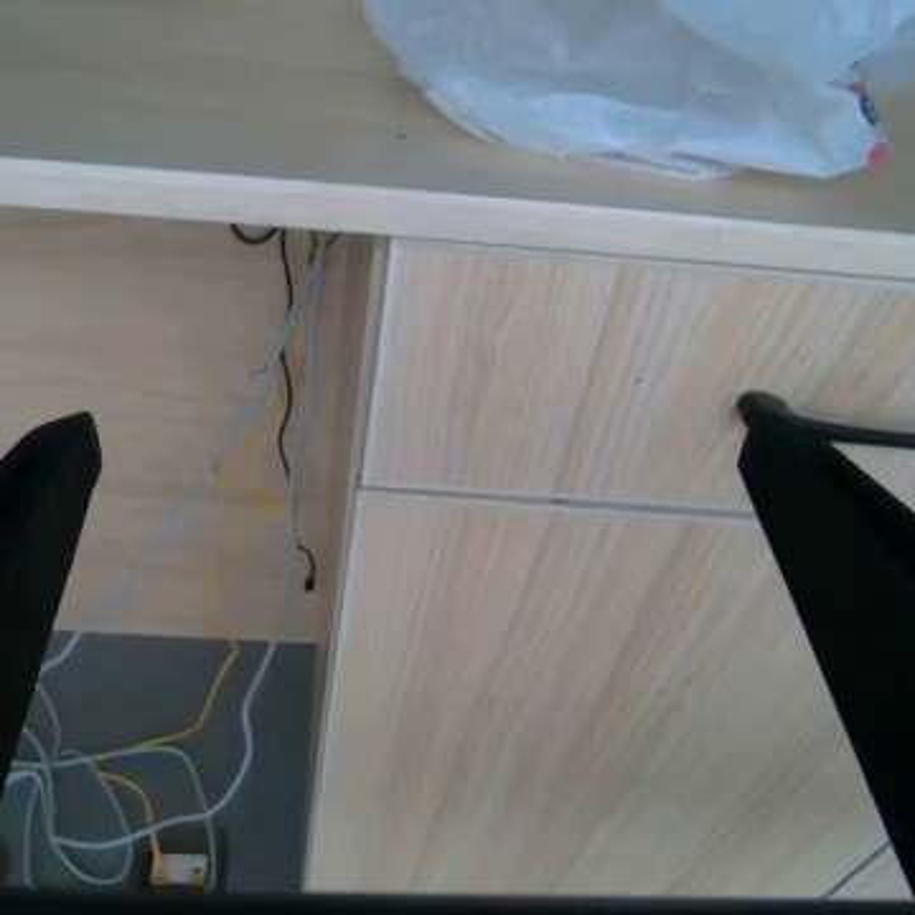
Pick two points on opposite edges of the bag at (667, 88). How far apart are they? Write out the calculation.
Real span ≈ 17.7 cm
Edges: (423, 88), (901, 88)
Span in pixels = 901 − 423 = 478 px
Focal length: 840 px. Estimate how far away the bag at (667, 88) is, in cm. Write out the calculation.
Distance = focal length × real span ÷ span in pixels = 840 × 17.7 ÷ 478 = 31.1 cm
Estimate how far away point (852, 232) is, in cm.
30.1
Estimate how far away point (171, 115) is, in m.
0.33
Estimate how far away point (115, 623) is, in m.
1.25
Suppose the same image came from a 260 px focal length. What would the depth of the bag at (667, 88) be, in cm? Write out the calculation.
Distance = focal length × real span ÷ span in pixels = 260 × 17.7 ÷ 478 = 9.6 cm
